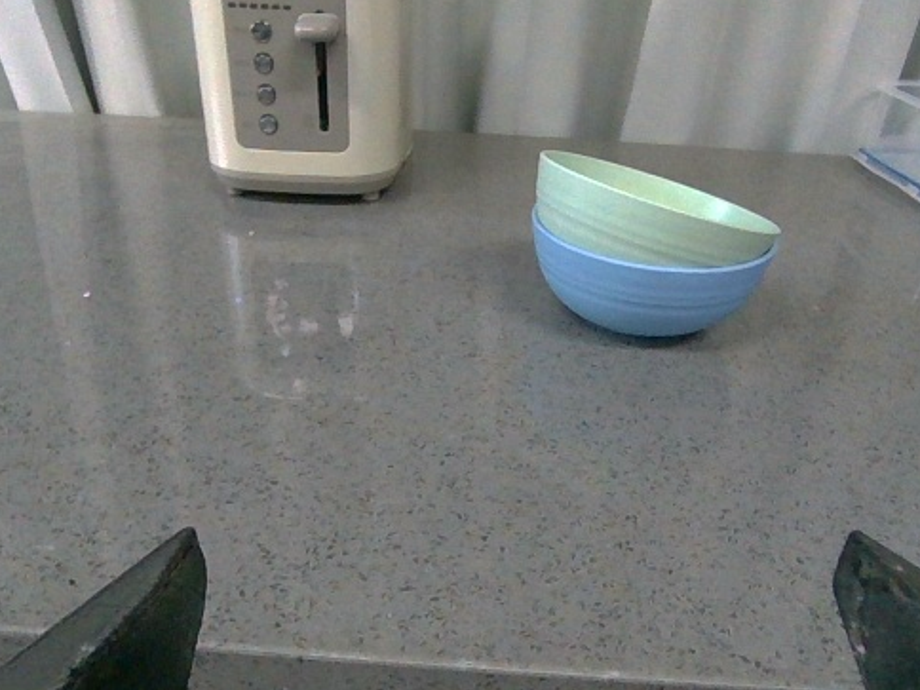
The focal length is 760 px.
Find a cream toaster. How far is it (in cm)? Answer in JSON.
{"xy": [301, 16], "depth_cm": 49.9}
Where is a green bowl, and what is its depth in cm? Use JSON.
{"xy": [609, 208], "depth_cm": 37.4}
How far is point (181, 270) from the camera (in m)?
0.48
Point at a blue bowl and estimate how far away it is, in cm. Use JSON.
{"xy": [643, 301], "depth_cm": 38.4}
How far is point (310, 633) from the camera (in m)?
0.24
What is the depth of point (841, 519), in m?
0.30
